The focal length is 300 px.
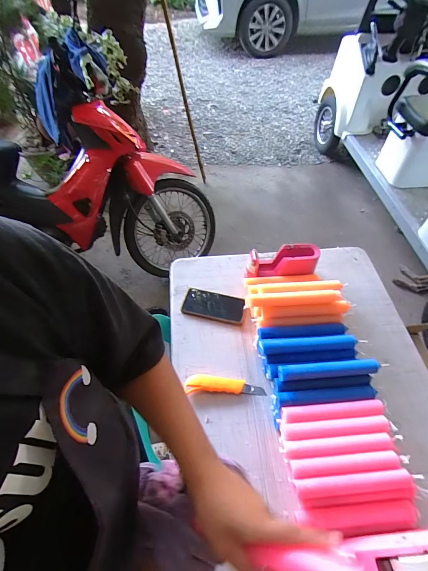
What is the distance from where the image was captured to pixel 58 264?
0.789ft

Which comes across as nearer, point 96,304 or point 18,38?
point 96,304

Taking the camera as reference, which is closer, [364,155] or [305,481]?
[305,481]

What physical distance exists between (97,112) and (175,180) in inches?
17.34

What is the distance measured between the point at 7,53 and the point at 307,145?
2104 millimetres

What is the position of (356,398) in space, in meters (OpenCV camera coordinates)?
(0.279, 0.220, 0.593)

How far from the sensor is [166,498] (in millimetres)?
388

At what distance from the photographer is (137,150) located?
4.279ft

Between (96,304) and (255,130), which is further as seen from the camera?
(255,130)

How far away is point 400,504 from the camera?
0.509 metres

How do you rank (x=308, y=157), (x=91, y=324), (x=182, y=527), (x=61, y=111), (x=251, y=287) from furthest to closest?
(x=308, y=157), (x=61, y=111), (x=251, y=287), (x=182, y=527), (x=91, y=324)

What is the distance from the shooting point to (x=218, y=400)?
0.654 m

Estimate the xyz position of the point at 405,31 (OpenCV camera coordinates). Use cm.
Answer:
(118.6, -157.6, 188.2)

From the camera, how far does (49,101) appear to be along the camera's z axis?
1.117m

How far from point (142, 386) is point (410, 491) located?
0.497m

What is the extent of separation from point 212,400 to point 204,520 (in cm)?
33.1

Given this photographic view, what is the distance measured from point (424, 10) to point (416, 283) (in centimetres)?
157.5

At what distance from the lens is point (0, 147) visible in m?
1.307

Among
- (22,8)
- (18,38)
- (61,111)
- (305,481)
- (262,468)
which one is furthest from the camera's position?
(18,38)

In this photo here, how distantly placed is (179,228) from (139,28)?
3.252 feet

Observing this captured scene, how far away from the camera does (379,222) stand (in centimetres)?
197.0

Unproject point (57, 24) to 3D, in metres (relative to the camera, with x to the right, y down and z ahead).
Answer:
(-0.645, -1.076, 1.254)

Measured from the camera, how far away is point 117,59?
1.484 metres
